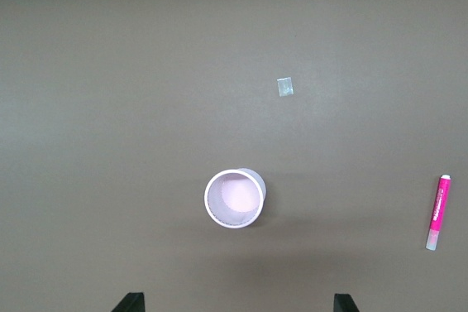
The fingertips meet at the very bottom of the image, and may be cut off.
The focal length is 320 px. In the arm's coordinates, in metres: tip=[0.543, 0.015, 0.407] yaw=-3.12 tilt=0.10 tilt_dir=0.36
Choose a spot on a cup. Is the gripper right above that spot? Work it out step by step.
Cup: pixel (235, 193)
Spot straight below the gripper: (277, 186)
Error right in the image ≈ -0.075 m
Error up in the image ≈ -0.011 m
Image right, in the arm's axes = (cos(yaw), sin(yaw)) = (cos(-3.12), sin(-3.12)) = (-1.000, -0.022)
Image up, in the arm's axes = (-sin(yaw), cos(yaw)) = (0.022, -1.000)
Move = error right · image right + error up · image up = -0.075 · (-1.000, -0.022) + (-0.011) · (0.022, -1.000) = (0.075, 0.013) m
New position = tip + move = (0.543, 0.015) + (0.075, 0.013) = (0.618, 0.028) m
Length of the move = √(0.075² + 0.013²) = 0.076 m
Lined up (within 0.02 m)? 0.076 ≥ 0.02, so no
